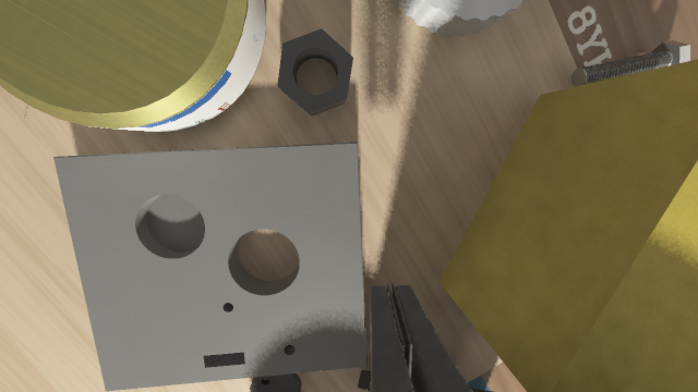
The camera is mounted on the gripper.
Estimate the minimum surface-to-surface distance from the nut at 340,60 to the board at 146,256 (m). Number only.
0.011
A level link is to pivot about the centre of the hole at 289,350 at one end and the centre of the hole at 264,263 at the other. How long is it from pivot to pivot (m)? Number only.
0.041
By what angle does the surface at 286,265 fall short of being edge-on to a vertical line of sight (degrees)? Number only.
90
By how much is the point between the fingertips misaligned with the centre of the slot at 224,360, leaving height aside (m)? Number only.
0.075
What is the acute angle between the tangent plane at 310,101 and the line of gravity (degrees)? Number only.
90
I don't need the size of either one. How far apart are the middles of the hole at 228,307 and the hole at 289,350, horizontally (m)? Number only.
0.032
